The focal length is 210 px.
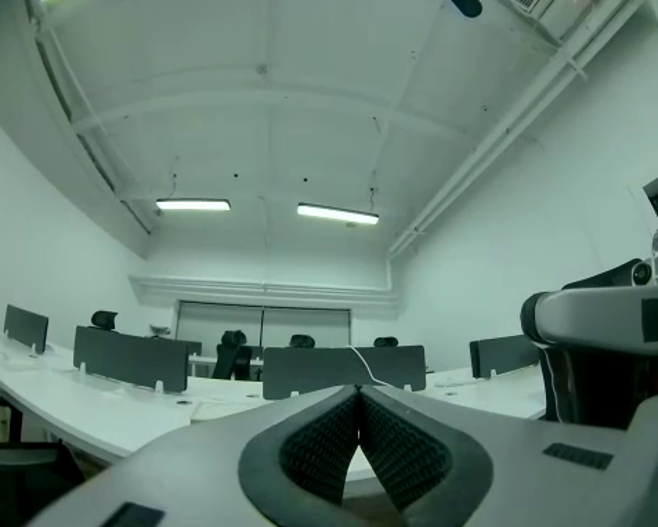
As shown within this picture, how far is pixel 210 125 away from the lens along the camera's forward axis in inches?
88.80

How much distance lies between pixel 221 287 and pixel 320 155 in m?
2.692

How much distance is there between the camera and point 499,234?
74.41 inches

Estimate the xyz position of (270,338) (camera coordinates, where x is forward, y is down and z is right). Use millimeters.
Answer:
(3820, 1412, -1151)

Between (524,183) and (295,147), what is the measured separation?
8.986 ft

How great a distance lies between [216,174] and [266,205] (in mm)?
913

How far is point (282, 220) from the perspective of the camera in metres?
3.882

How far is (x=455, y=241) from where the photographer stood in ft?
8.637

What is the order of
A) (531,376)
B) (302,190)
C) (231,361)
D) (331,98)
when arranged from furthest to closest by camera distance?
(302,190), (331,98), (231,361), (531,376)

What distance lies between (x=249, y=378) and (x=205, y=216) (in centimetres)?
294.0

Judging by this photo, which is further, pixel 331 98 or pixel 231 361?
pixel 331 98

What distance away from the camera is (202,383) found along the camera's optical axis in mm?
1085

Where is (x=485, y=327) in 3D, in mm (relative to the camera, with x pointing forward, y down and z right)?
(1900, 698, 1769)

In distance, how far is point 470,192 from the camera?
2400 millimetres

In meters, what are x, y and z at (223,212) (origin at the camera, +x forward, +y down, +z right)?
(3.625, -0.940, -1.912)

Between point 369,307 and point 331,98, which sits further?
point 369,307

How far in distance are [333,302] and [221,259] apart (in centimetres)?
229.3

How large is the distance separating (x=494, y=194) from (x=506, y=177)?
0.817 ft

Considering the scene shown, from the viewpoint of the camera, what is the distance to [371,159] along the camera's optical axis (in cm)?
272.2

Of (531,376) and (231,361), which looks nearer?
(531,376)

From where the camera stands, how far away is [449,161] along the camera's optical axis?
98.88 inches

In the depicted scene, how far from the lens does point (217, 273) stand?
3.743m

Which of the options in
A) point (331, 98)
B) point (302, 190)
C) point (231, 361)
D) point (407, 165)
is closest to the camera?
point (231, 361)
